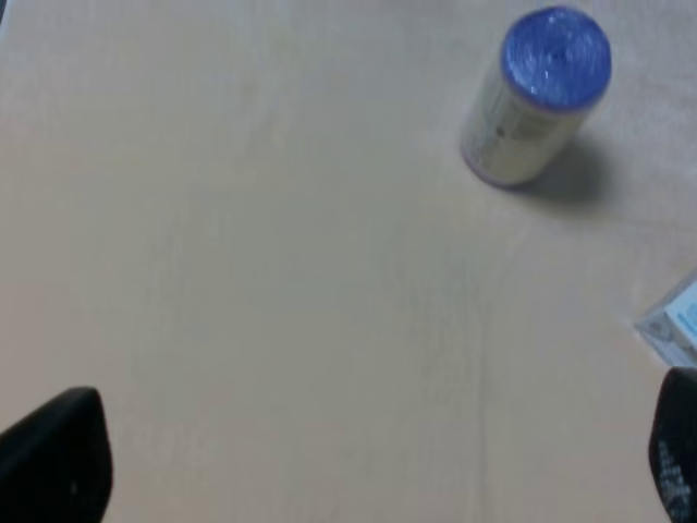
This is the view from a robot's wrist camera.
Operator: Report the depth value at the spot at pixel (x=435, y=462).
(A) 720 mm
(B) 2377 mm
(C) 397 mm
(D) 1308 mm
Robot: C
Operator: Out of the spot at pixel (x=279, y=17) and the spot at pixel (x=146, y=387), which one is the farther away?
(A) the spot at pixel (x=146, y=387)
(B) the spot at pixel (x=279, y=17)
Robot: B
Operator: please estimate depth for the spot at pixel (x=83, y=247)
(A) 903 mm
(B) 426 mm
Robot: B
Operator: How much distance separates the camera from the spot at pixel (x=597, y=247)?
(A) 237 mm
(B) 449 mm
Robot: B
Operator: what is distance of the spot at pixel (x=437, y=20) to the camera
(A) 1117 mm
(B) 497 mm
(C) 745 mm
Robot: B
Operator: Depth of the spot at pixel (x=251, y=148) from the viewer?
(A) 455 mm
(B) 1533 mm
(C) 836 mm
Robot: A
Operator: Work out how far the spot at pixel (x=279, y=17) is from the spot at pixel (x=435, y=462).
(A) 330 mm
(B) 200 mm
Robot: A
